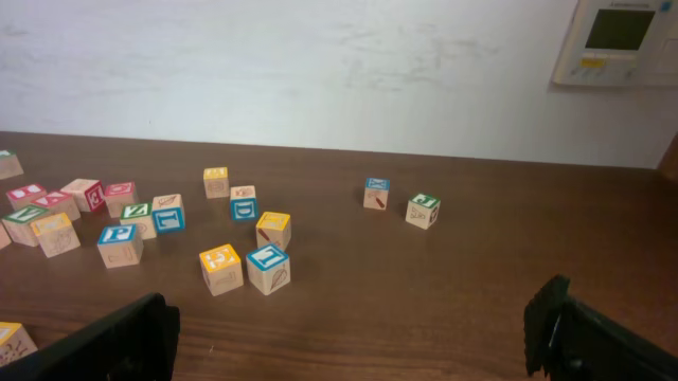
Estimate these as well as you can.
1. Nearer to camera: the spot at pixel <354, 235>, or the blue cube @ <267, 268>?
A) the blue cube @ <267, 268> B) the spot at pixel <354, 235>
A
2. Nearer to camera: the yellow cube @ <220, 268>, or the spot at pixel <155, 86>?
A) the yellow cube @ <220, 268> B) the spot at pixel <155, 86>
A
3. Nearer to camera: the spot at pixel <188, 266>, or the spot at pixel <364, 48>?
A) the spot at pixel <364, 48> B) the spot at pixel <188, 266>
B
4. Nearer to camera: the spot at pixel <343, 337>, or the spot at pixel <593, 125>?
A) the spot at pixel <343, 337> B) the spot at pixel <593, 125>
A
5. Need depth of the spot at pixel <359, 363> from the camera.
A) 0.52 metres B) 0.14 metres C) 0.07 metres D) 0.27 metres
D
